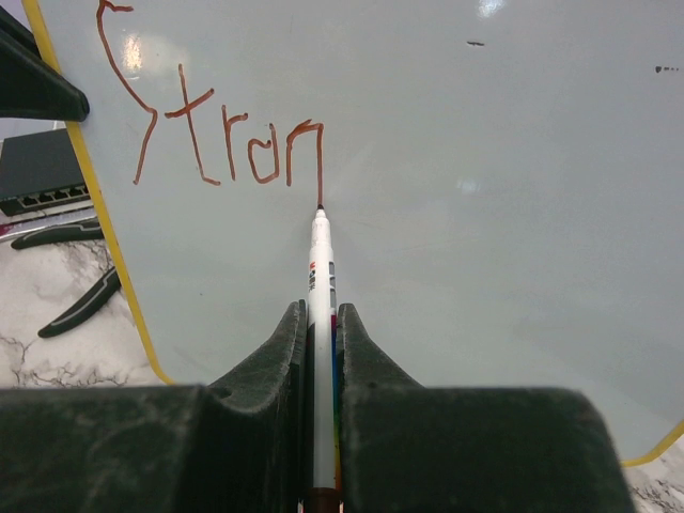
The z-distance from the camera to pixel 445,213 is 0.192 metres.
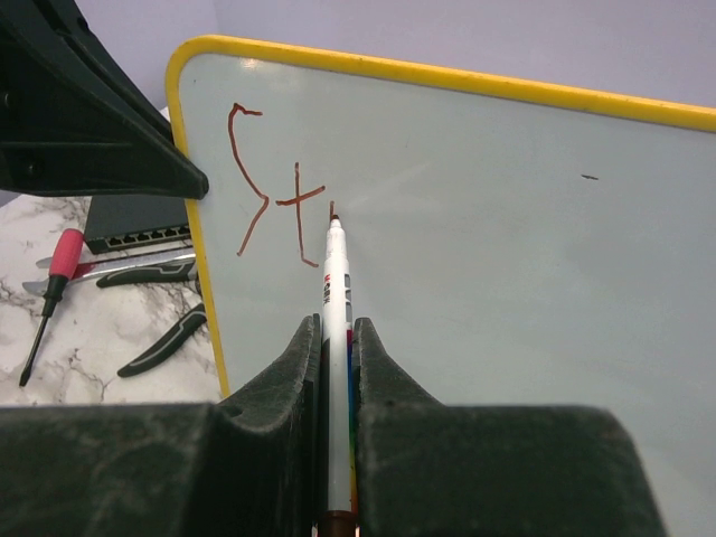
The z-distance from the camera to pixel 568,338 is 0.211 metres.
